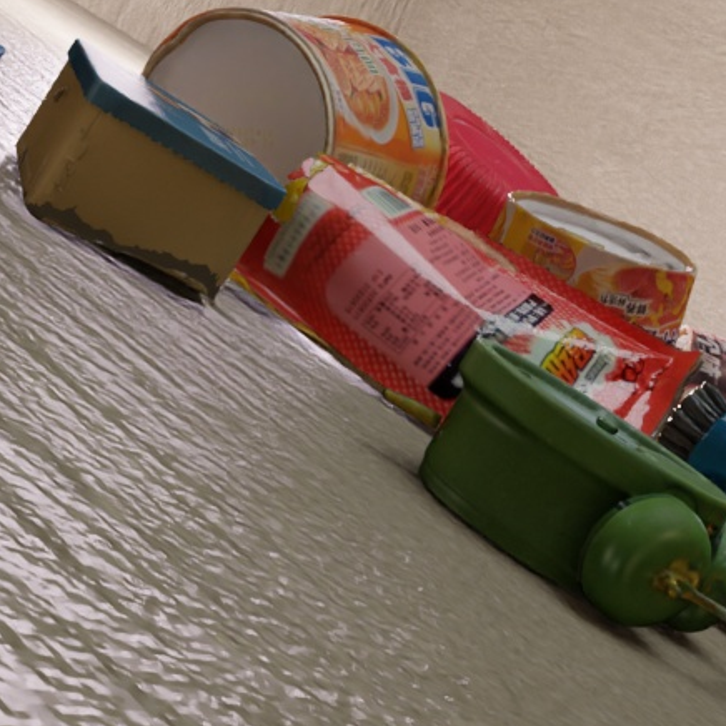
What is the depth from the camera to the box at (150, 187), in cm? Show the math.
Edges: (35, 111), (250, 244)
Actual size parallel to the image plane ≈ 10.7 cm
Apparent size = √((250 - 35)² + (244 - 111)²) = 253 px
Focal length ≈ 1530 px
Distance from the camera = focal length × actual size / apparent size = 1530 × 10.7 / 253 = 64.7 cm
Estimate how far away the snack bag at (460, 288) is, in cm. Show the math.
Edges: (269, 216), (651, 431)
Actual size parallel to the image plane ≈ 20.6 cm
Apparent size = √((651 - 269)² + (431 - 216)²) = 438 px
Distance from the camera = focal length × actual size / apparent size = 1530 × 20.6 / 438 = 72.0 cm
